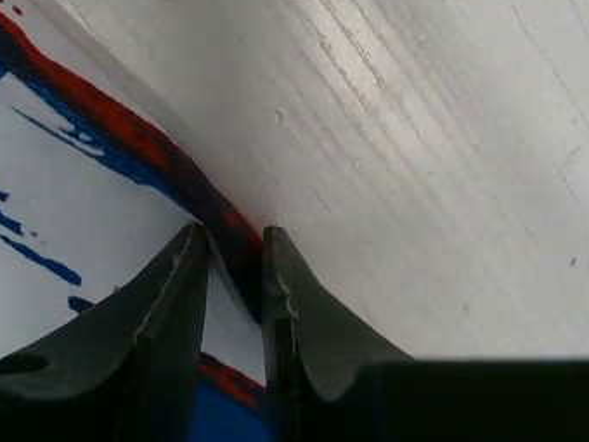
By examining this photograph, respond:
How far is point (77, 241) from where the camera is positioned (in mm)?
139

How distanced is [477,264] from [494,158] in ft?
0.081

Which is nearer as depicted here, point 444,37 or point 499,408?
point 499,408

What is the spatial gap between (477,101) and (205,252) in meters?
0.062

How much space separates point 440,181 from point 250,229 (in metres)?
0.041

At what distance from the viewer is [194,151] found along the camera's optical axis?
13.7 cm

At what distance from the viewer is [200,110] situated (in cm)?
13.3

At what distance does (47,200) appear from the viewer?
135mm

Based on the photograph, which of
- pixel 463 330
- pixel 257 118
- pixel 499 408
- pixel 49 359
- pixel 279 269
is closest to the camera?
pixel 499 408

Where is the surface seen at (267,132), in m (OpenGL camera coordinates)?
(-0.005, 0.018, -0.136)

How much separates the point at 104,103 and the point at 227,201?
3.2cm

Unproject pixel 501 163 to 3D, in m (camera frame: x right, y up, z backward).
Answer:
(0.043, 0.012, -0.143)

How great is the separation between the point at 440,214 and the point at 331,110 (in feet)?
0.110

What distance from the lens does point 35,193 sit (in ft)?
0.439

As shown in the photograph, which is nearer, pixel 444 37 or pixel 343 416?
pixel 343 416

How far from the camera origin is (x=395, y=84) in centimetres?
13.4

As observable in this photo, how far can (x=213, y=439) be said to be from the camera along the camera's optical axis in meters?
0.158

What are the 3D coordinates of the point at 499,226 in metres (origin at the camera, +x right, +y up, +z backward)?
(0.044, -0.001, -0.149)

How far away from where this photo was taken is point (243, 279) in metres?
0.148

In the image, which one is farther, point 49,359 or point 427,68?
point 427,68

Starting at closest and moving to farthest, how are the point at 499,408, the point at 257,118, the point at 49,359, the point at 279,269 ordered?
the point at 499,408 → the point at 49,359 → the point at 279,269 → the point at 257,118

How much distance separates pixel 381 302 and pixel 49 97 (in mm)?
83

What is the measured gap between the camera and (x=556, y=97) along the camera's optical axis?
13.8cm
